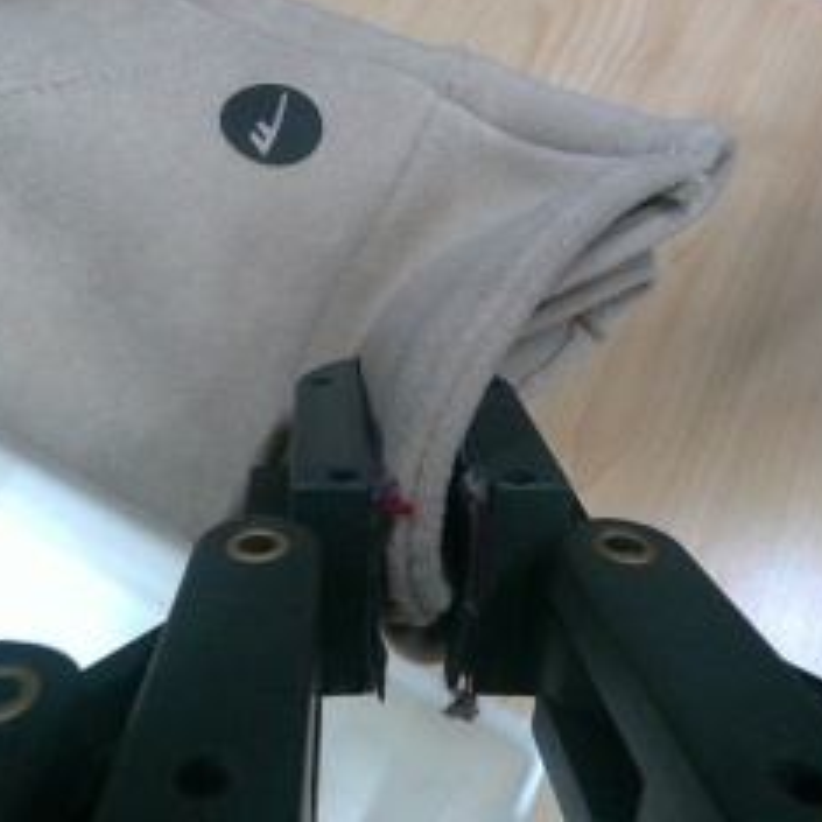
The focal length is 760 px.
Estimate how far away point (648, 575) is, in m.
0.069
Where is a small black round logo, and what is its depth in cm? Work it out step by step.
Location: (271, 113)
Edge pixels: (222, 124), (320, 124)
Apparent span = 320 - 222 = 98 px
Physical span ≈ 2.5 cm
Distance from the camera = focal length × physical span / apparent span = 760 × 2.5 / 98 = 19.4 cm
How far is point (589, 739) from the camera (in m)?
0.071
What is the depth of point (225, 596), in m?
0.066
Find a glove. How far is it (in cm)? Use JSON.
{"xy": [225, 180], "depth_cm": 18.1}
